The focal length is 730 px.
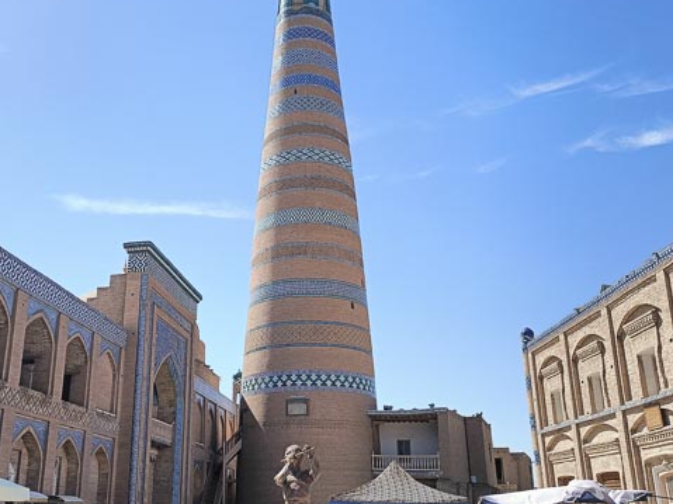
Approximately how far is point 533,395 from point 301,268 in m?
8.60

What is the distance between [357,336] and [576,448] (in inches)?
374

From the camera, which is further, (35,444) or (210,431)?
(210,431)

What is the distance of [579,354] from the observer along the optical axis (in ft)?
50.9

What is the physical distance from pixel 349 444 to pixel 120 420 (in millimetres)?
7524

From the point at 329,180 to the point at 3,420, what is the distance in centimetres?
1453

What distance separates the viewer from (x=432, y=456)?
75.8ft

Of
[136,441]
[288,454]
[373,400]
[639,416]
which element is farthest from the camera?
[373,400]

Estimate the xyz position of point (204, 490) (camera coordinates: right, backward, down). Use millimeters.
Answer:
(-4385, -23863, 7917)

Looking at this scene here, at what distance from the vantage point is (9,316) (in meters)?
13.4

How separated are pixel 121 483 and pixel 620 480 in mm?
11276

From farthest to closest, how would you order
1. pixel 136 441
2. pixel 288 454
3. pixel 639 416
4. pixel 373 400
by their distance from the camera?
pixel 373 400 > pixel 136 441 > pixel 639 416 > pixel 288 454

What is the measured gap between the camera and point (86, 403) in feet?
53.5

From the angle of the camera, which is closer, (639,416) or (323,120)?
(639,416)

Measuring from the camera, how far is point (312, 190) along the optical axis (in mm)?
24602

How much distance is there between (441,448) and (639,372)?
11.0 metres

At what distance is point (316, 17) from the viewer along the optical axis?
26985 millimetres

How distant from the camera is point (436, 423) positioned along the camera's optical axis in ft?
80.0

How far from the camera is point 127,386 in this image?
18400 mm

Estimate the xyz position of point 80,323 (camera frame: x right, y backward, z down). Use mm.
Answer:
(-5827, -16262, 1631)

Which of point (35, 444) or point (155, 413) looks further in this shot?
point (155, 413)

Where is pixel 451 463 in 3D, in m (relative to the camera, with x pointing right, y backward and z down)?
(3.55, -22.85, 6.59)

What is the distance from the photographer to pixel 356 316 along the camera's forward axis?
23.9 metres
